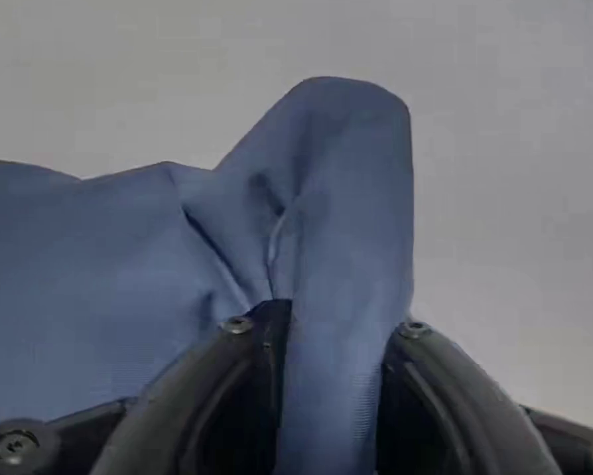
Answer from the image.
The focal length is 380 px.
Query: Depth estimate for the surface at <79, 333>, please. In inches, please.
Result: 5.0 inches
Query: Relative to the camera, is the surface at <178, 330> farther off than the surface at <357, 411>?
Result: yes
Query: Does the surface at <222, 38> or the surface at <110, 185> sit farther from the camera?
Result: the surface at <222, 38>
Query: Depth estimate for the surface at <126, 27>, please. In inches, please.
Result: 8.8 inches
